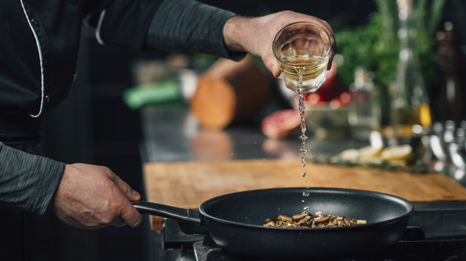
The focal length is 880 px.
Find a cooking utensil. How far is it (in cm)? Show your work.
Position in the image: (293, 242)
Opposite edges: (135, 207), (405, 223)
Apparent span = √((405 − 135)² + (223 − 207)²) = 270 px
Physical span ≈ 35.3 cm
Depth = focal length × physical span ÷ apparent span = 880 × 35.3 ÷ 270 = 115.1 cm
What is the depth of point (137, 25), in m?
1.611
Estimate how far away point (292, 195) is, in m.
1.295
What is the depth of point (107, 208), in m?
1.181
